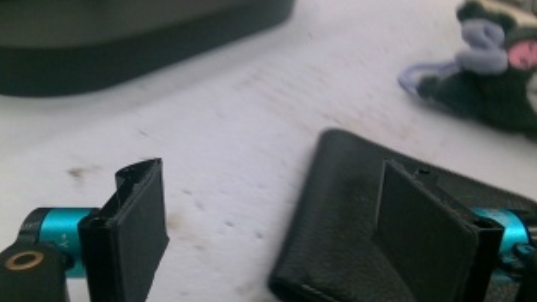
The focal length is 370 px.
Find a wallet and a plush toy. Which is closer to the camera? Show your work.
Wallet: at (335, 278), depth ~ 14.3 cm
Plush toy: at (520, 81), depth ~ 23.3 cm
Comparison: 14.3 < 23.3
Closer: wallet
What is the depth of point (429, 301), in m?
0.082
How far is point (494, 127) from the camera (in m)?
0.260
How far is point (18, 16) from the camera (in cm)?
25.0
